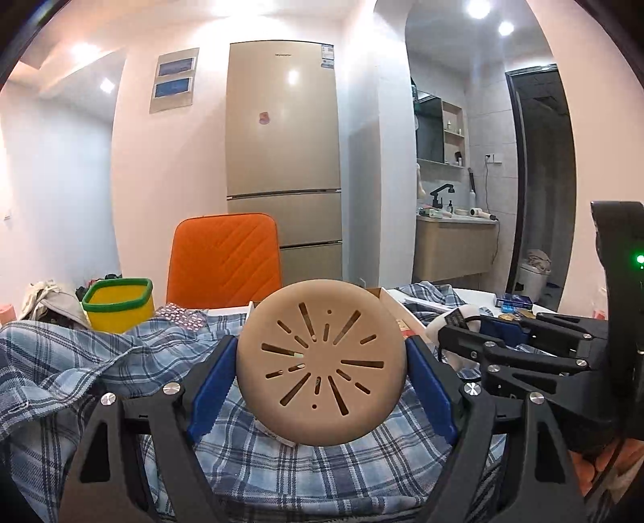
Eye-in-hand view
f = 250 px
Tell me the distance from the camera to the spot at column 218, row 130. A rough figure will do.
129 cm
Give me the depth of the spot at column 341, row 456. A rough figure will do.
18 cm
Depth reading at the spot at column 386, row 475? A rough figure will do.
16 cm
Estimate how far the spot at column 389, row 234 lies from the spot at column 341, row 456 in the physical scene. A rough figure will do.
126 cm
